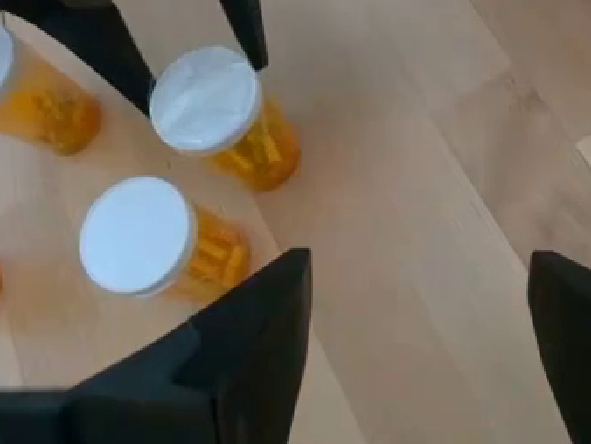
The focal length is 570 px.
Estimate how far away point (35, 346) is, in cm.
28.5
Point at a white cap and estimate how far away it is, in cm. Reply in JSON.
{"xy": [207, 86], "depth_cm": 22.4}
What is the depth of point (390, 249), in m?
0.262
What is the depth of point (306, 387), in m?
0.249
